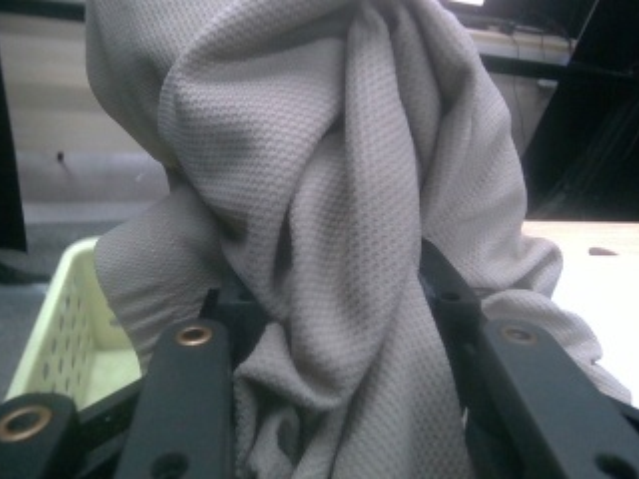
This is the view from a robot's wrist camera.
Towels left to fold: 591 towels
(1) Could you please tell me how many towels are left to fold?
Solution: 591 towels
(2) Which one is more distant from the lens: the surface at (x=290, y=40) or the surface at (x=556, y=262)?
Solution: the surface at (x=556, y=262)
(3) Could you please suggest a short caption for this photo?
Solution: Gripper holding up a bunched cloth
(4) Distance, the grey cloth at (x=316, y=200) to the surface at (x=522, y=350), in cm?
Solution: about 4.1 cm
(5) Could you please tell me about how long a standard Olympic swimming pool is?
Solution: An Olympic swimming pool is 50 metres long.
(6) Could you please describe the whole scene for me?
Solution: A bunched, textured grey cloth hangs between the dark fingers of a gripper and fills the middle of the view. Behind it on the left is a pale green plastic basket with holes in its side, and on the right is a bright, light-coloured surface. Dark panels and a pale wall can be seen in the background.
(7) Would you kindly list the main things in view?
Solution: Grey cloth, black gripper fingers, pale green basket, light tabletop
